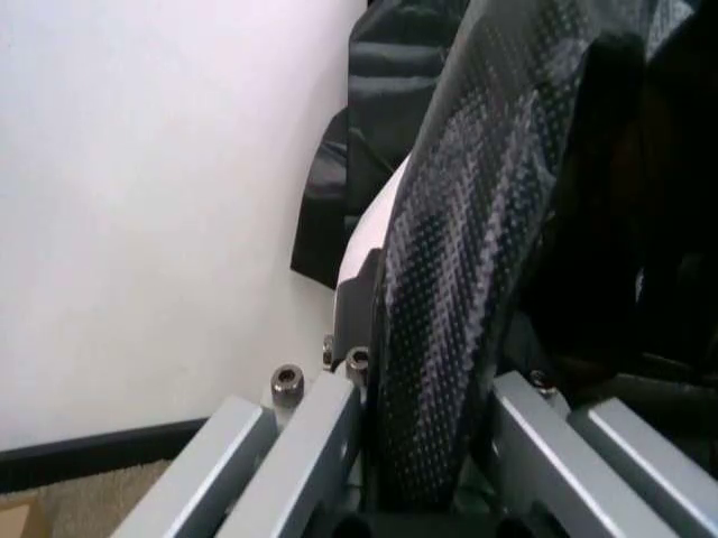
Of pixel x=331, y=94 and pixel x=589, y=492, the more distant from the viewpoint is pixel x=331, y=94.
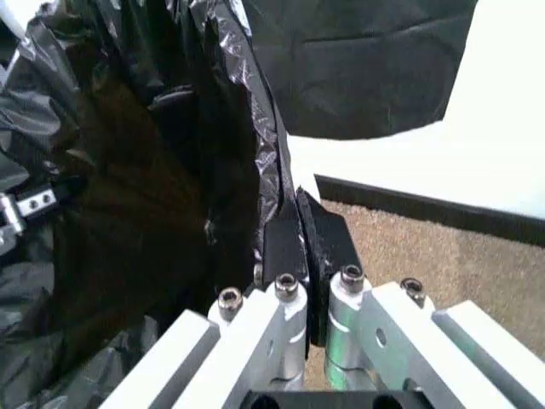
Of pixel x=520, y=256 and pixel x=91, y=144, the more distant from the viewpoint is pixel x=520, y=256.
